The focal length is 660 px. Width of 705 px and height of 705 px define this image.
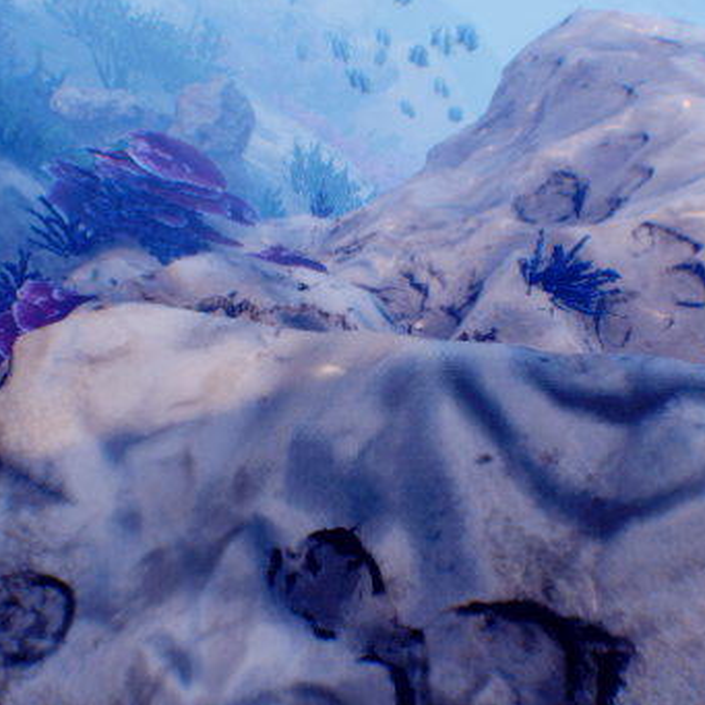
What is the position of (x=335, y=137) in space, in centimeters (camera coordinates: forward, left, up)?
(2071, 56, 669)

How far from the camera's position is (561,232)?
531 centimetres

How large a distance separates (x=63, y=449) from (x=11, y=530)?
15.3 inches

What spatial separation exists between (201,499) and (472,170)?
5.67 metres

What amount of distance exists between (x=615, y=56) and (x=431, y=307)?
3.53 metres

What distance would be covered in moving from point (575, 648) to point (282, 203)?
43.0 ft

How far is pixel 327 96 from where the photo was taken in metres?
24.6

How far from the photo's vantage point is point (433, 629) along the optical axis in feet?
8.62

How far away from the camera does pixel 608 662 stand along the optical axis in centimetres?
238

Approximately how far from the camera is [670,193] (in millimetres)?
5273

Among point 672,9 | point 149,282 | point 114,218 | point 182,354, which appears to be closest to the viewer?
point 182,354

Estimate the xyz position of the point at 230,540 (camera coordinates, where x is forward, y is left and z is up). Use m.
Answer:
(2.78, 0.52, -0.80)

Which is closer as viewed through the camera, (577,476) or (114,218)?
(577,476)

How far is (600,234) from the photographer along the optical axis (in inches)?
207

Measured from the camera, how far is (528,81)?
815 centimetres

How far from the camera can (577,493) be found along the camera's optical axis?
103 inches

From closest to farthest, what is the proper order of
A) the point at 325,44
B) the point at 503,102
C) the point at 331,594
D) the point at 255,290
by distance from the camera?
the point at 331,594 → the point at 255,290 → the point at 503,102 → the point at 325,44

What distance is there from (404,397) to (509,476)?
0.55 metres

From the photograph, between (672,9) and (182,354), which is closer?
(182,354)

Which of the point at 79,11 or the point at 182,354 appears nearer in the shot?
the point at 182,354

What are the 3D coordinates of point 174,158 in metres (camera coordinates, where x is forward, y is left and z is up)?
(6.49, 1.77, 1.92)

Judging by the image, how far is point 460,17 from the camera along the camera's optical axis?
37.6 m

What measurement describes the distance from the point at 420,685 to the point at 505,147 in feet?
20.7
